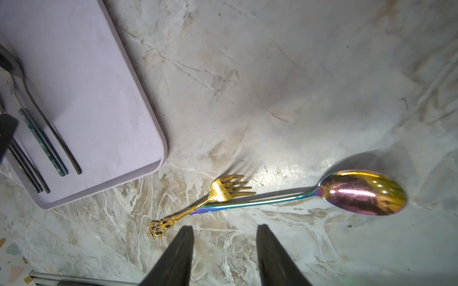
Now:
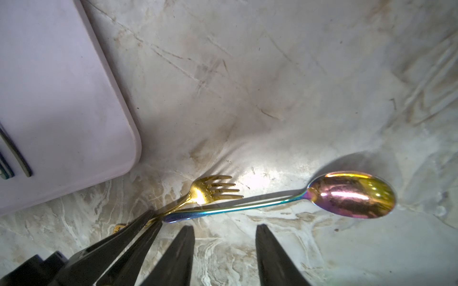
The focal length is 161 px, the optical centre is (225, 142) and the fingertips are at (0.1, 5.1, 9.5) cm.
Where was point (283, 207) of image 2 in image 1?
[296, 203]
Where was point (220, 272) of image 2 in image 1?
[238, 261]
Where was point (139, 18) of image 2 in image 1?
[162, 39]
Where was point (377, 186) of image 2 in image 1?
[386, 184]
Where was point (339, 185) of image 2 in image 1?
[350, 183]
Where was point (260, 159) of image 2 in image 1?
[272, 158]
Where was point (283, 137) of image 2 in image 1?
[293, 138]
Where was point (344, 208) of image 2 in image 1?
[356, 206]
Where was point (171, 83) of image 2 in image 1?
[191, 92]
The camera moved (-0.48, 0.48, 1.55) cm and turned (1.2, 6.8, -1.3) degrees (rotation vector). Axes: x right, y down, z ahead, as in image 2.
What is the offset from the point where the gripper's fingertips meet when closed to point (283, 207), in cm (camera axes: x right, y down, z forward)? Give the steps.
Match in image 1: (296, 203)
Lens distortion: small
With the camera's turn undone = (296, 203) rotated by (-1.2, -6.8, 1.3) degrees = (273, 206)
Shift in x = 273 − 283 = -10 px
Pixels from centre = 273 − 225 = 48 px
Depth = (focal length × move right − pixels from centre × move ahead) / shift = (161 × (-0.48) − 48 × 1.55) / (-10) = (-77.28 − 74.4) / (-10) = -151.68 / (-10) = 15.2 cm
Right of the camera ≈ 5.5 cm
Down from the camera ≈ 5.7 cm
Offset = (right, down, depth) − fingertips = (5.5, 5.7, 15.2) − (0.1, 5.1, 9.5) = (5.4, 0.6, 5.7) cm
Between the fingers? no
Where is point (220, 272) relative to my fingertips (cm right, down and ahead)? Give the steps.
Match in image 1: (238, 261)
Lens distortion: small
With the camera's turn undone = (238, 261) rotated by (-1.2, -6.8, 1.3) degrees = (216, 266)
Shift in y = 266 − 272 = -6 px, too small to triangulate
Depth ≈ 19.2 cm
Right of the camera ≈ -0.7 cm
Down from the camera ≈ 14.5 cm
Offset = (right, down, depth) − fingertips = (-0.7, 14.5, 19.2) − (0.1, 5.1, 9.5) = (-0.8, 9.4, 9.7) cm
Between the fingers? no
